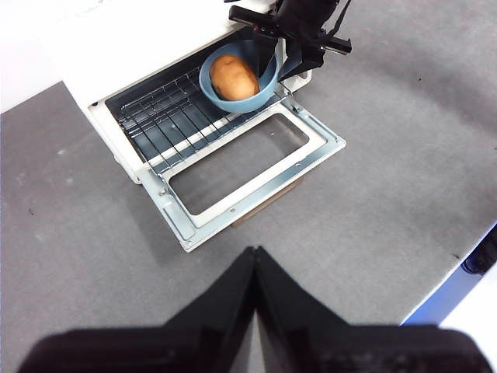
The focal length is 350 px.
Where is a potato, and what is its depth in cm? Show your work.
Pixel: (234, 77)
Opposite edges: (228, 55), (238, 99)
Size in pixels = sqrt((238 - 228)**2 + (99 - 55)**2) = 45 px
Real size ~ 7.2 cm
Depth = focal length * real size / size in pixels = 350 * 7.2 / 45 = 56.0 cm
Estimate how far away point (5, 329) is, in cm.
48.7
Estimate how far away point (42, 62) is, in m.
0.71
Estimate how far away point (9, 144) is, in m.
0.67
